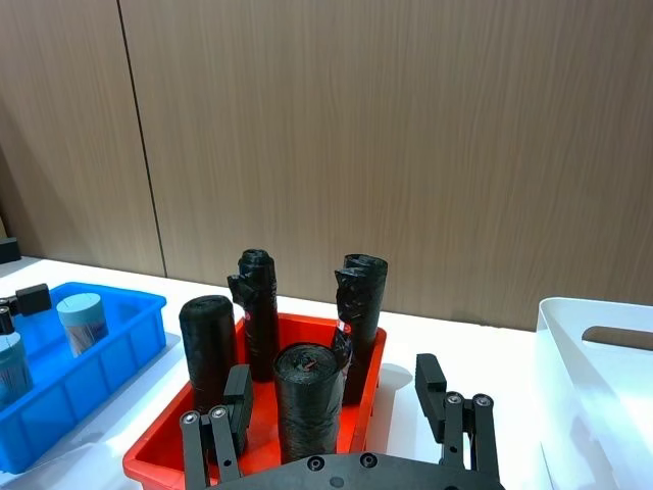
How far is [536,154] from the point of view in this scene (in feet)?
1.640

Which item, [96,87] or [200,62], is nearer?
[200,62]

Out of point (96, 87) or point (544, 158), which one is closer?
point (544, 158)

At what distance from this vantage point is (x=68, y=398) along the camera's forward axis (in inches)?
16.19

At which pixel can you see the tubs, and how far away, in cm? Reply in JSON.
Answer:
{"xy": [83, 320], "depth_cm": 49.3}

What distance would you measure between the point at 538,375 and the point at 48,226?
0.895m

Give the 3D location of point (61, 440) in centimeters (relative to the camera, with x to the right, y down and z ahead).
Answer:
(-27.0, 20.1, 40.9)

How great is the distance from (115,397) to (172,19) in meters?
0.524

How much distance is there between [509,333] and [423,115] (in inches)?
13.16

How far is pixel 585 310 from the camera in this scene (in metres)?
0.434

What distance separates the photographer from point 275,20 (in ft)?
1.776

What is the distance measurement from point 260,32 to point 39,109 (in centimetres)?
45.4

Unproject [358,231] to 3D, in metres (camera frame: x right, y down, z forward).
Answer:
(0.052, -0.022, 0.613)

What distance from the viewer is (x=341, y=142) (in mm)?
572

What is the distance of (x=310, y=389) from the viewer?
0.247m

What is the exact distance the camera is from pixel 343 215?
2.006ft

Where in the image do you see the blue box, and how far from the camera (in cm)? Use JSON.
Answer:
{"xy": [113, 352], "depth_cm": 46.5}

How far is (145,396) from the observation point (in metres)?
0.471

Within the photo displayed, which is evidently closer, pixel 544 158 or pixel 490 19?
pixel 490 19
